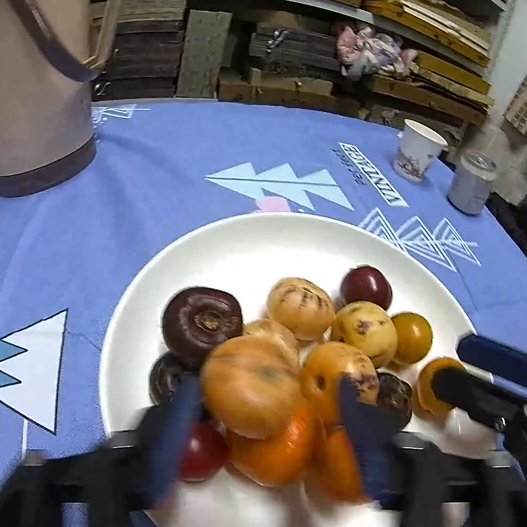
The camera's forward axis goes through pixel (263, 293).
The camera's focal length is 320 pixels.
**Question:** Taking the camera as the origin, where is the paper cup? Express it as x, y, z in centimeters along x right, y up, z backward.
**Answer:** 23.1, 23.1, -39.4

